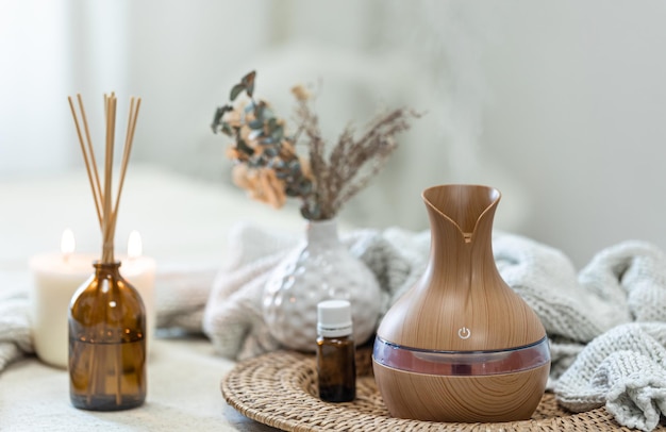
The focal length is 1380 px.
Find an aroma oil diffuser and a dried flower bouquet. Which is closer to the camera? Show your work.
Aroma oil diffuser: at (462, 326), depth ~ 82.1 cm
Dried flower bouquet: at (307, 169), depth ~ 99.0 cm
Compare the depths: 82.1 < 99.0
Closer: aroma oil diffuser
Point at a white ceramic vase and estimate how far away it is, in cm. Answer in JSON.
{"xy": [318, 285], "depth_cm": 97.5}
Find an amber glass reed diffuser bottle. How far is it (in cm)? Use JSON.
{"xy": [106, 298], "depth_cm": 91.0}
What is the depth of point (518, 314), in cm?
83.3
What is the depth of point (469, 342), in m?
0.817
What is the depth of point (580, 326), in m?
0.933
